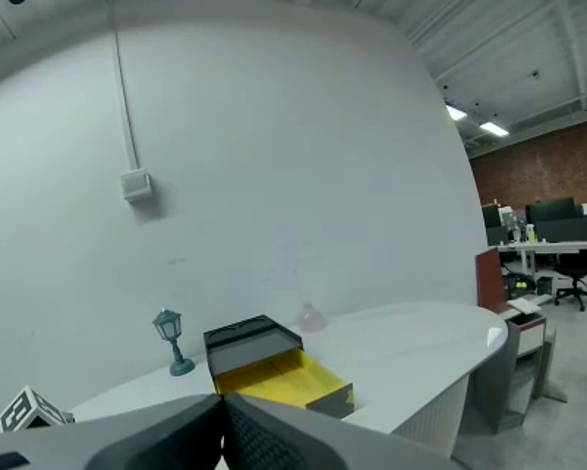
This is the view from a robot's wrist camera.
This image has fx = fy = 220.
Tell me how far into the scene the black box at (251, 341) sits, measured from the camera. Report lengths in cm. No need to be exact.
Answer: 50 cm
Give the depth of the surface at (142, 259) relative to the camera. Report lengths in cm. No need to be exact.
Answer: 57 cm
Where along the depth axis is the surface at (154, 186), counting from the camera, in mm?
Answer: 627 mm
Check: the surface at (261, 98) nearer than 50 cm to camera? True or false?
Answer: false
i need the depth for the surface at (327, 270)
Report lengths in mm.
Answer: 836 mm
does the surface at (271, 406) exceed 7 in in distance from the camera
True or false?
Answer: false
